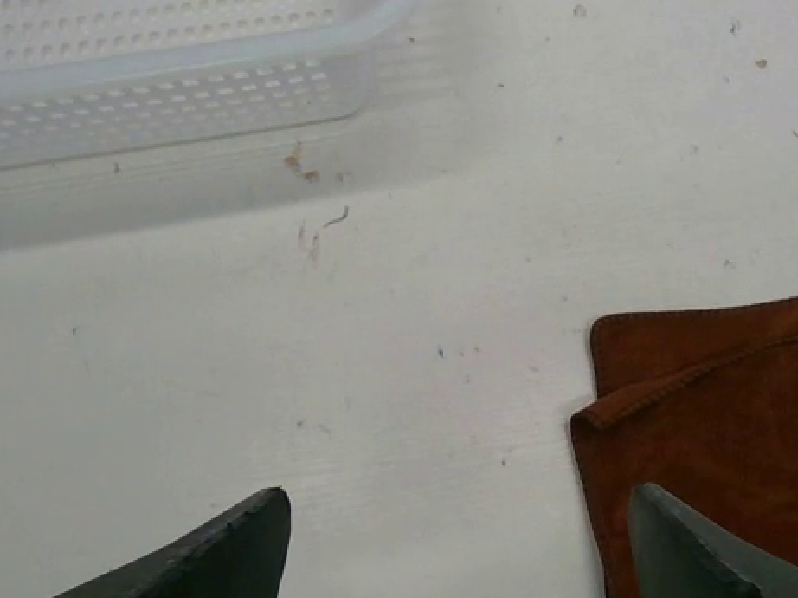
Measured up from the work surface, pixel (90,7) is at 0.000 meters.
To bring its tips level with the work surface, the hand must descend 0.181 meters.
